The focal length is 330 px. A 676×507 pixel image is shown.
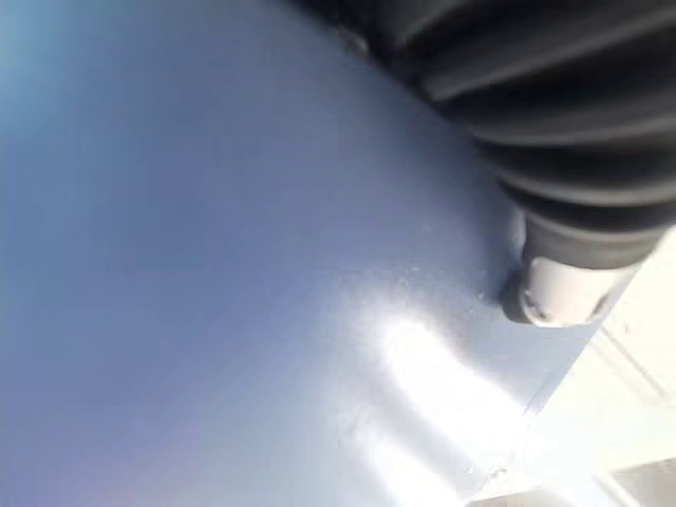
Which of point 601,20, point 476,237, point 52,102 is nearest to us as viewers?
point 601,20

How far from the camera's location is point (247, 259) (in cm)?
8.7

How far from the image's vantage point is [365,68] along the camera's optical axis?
0.09 m

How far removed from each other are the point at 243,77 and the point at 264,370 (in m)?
0.08

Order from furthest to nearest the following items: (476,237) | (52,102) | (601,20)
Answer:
(476,237) → (52,102) → (601,20)

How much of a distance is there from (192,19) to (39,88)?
37 mm

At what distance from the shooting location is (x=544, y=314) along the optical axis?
92 millimetres

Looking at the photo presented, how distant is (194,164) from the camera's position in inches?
3.20

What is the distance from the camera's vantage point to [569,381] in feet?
0.57

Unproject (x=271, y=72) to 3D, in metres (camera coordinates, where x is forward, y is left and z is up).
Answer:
(0.082, 0.018, 0.049)

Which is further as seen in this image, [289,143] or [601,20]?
[289,143]

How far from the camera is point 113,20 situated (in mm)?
73

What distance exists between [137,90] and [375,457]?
0.12 metres

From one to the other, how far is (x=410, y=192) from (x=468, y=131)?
3.3 cm

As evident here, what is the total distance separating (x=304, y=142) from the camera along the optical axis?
86mm

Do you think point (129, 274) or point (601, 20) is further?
point (129, 274)

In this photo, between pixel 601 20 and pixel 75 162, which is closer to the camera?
pixel 601 20

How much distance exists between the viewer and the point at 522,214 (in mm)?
101

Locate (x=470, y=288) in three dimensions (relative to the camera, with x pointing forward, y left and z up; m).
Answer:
(0.103, -0.039, -0.005)

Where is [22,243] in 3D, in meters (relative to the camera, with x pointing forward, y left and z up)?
(0.075, 0.073, 0.007)

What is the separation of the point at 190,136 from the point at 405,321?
7.6 cm

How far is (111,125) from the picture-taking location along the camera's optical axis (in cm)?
7.6

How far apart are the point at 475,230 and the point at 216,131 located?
7.7cm
